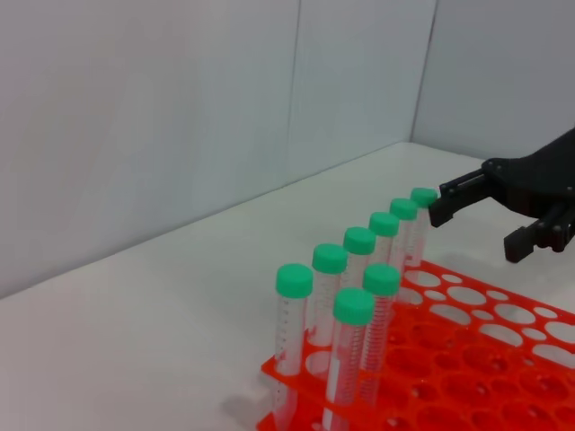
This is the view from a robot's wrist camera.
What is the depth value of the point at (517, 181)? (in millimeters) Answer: 416 millimeters
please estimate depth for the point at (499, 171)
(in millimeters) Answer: 426 millimeters
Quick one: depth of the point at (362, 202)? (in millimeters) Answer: 708 millimeters
